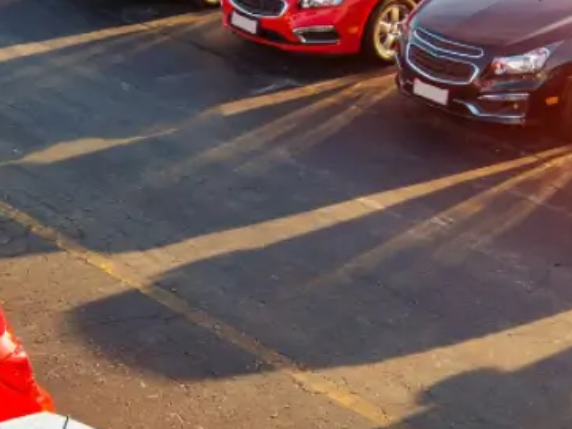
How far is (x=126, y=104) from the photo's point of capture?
41.8ft

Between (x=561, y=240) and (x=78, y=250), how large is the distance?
308 cm

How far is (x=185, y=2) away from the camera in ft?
50.9

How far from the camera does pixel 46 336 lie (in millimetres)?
9036

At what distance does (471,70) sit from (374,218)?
5.39 ft

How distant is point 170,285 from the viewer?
960 cm

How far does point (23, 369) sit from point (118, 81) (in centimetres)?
666

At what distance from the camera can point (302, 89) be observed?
512 inches

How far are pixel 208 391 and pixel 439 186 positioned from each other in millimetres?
3198

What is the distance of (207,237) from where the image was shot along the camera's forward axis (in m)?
10.2

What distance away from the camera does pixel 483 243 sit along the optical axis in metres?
10.0

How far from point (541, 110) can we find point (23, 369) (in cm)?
566

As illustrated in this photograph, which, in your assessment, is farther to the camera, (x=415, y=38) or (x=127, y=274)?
(x=415, y=38)

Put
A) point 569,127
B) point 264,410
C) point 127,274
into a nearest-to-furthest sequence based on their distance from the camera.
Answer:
1. point 264,410
2. point 127,274
3. point 569,127

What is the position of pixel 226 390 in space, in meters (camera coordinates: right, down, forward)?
(-0.31, 0.93, 8.38)

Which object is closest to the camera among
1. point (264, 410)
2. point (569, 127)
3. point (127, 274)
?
point (264, 410)

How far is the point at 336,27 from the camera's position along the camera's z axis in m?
13.1

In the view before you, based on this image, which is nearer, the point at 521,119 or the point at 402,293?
the point at 402,293

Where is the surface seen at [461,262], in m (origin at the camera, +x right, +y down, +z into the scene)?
(1.10, 0.30, 9.76)

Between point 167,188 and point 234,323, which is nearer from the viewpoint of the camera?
point 234,323

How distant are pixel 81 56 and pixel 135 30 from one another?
34.9 inches

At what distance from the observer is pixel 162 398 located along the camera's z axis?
833 cm

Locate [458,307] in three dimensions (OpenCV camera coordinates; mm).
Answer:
(1013, 548, 9178)
